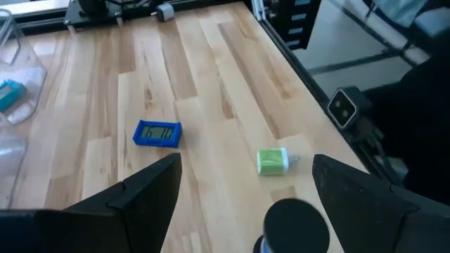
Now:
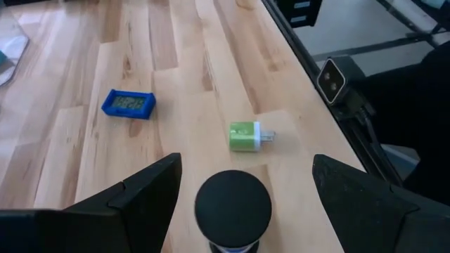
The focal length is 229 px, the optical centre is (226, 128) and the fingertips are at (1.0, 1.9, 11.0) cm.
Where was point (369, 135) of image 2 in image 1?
[379, 154]
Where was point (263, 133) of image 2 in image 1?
[289, 158]
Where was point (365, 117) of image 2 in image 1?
[376, 140]
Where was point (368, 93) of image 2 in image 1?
[375, 118]
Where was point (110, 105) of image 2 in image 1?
[140, 136]
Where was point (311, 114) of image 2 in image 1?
[324, 137]
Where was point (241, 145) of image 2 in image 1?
[271, 169]
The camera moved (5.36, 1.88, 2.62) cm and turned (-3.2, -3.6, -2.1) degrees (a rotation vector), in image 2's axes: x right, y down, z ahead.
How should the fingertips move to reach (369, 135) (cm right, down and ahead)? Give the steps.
Same point in image 1: (379, 154)
Lens distortion: small
With the camera's turn undone = (379, 154) rotated by (3.2, 3.6, 2.1) degrees = (399, 148)
Shift in x = 399 - 369 = 30 px
Pixels from centre = 399 - 226 = 173 px
Depth = (focal length · move right - pixels from centre · move ahead) / shift = (229 · 5.36 - 173 · 2.62) / 30 = (1227.44 - 453.26) / 30 = 774.18 / 30 = 25.8 cm
Right of the camera ≈ 16.3 cm
Down from the camera ≈ 0.8 cm
Offset = (right, down, depth) - fingertips = (16.3, 0.8, 25.8) - (1.0, 1.9, 11.0) = (15.3, -1.1, 14.8) cm
Between the fingers? no
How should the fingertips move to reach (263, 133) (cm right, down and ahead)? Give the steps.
Same point in image 1: (289, 158)
Lens distortion: small
With the camera's turn undone = (289, 158) rotated by (3.2, 3.6, 2.1) degrees = (303, 148)
Shift in x = 303 - 263 = 40 px
Pixels from centre = 303 - 226 = 77 px
Depth = (focal length · move right - pixels from centre · move ahead) / shift = (229 · 5.36 - 77 · 2.62) / 40 = (1227.44 - 201.74) / 40 = 1025.7 / 40 = 25.6 cm
Right of the camera = (x - centre x) · depth / focal length = (263 - 226) · 25.6 / 229 = 4.1 cm
Down from the camera = (y - centre y) · depth / focal length = (133 - 128) · 25.6 / 229 = 0.6 cm
Offset = (right, down, depth) - fingertips = (4.1, 0.6, 25.6) - (1.0, 1.9, 11.0) = (3.1, -1.3, 14.6) cm
Between the fingers? no
